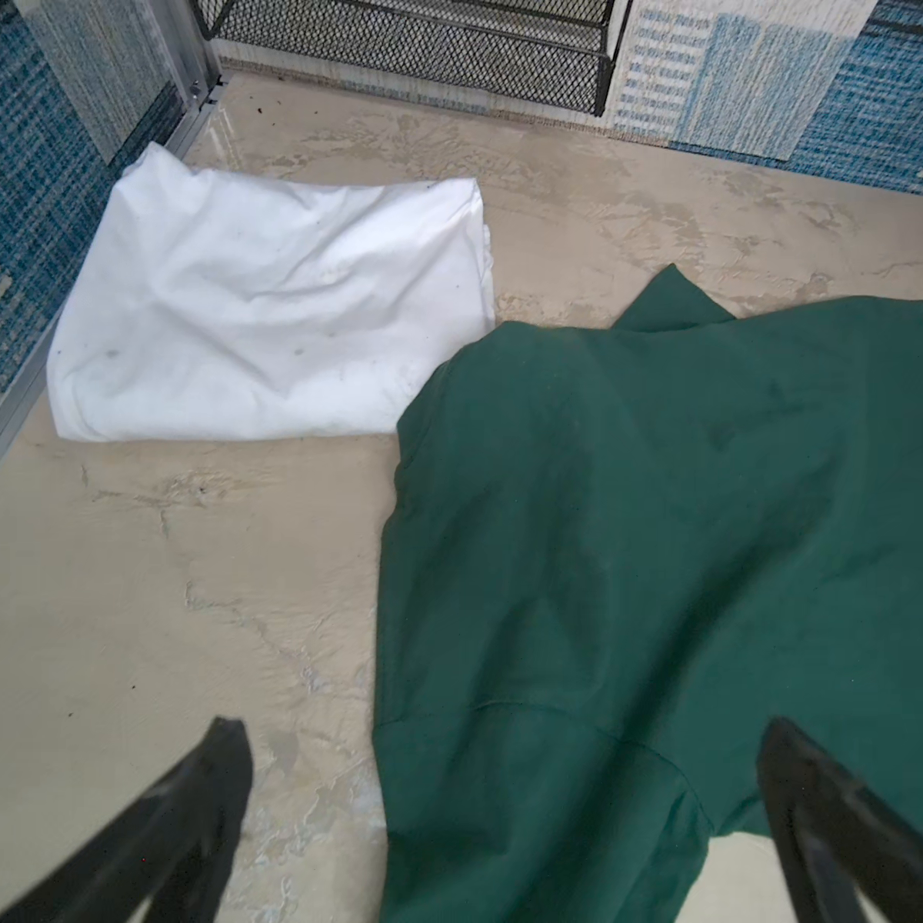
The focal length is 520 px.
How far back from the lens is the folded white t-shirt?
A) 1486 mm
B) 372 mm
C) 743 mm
B
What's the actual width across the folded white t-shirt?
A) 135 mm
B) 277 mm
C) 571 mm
B
